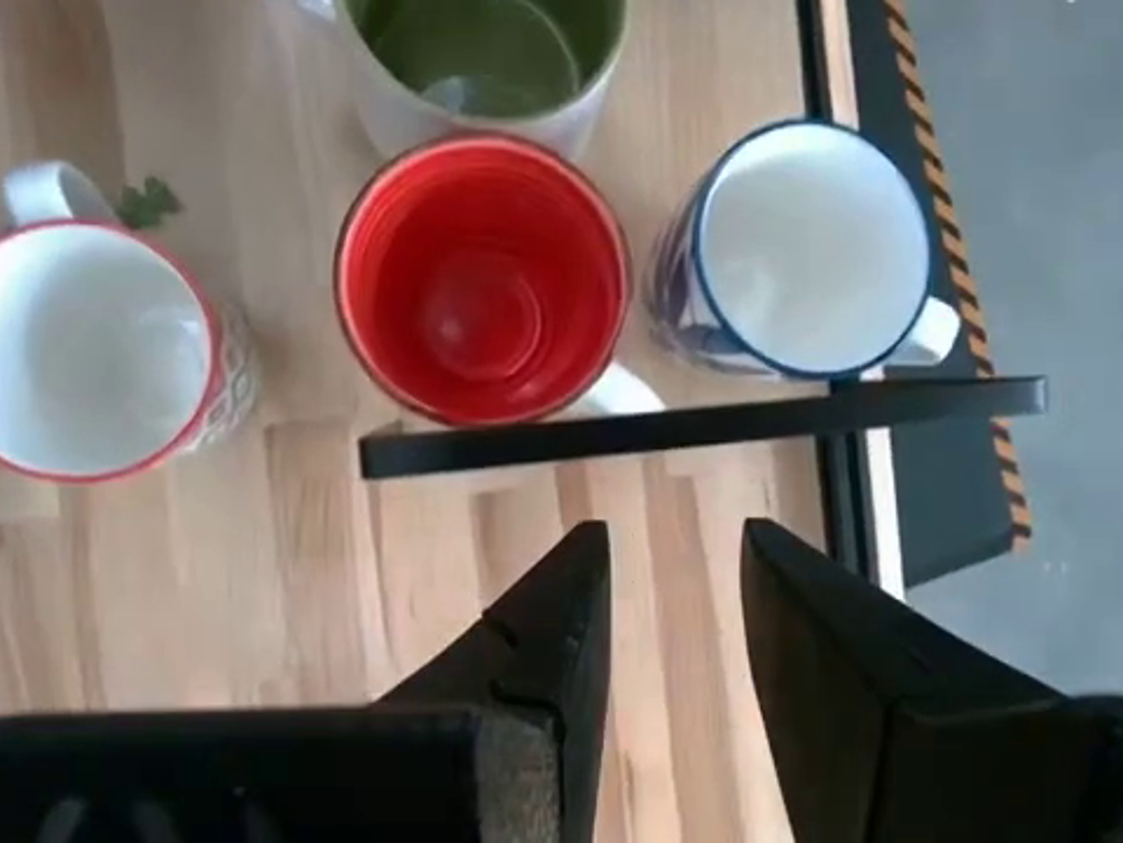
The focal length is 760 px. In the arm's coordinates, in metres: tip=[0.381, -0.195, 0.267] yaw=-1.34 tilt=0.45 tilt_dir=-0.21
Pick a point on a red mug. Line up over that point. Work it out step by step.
Red mug: at (480, 279)
Going straight down, the gripper lands at: (519, 485)
Error right in the image ≈ -0.023 m
Error up in the image ≈ 0.087 m
Image right, in the arm's axes = (cos(yaw), sin(yaw)) = (cos(-1.34), sin(-1.34)) = (0.229, -0.973)
Image up, in the arm's axes = (-sin(yaw), cos(yaw)) = (0.973, 0.229)
Move = error right × image right + error up × image up = -0.023 × (0.229, -0.973) + 0.087 × (0.973, 0.229) = (0.079, 0.042) m
Target = tip + move = (0.381, -0.195) + (0.079, 0.042) = (0.460, -0.153) m
Length of the move = √(0.079² + 0.042²) = 0.089 m
Already lined up (within 0.02 m)? 0.089 ≥ 0.02, so no
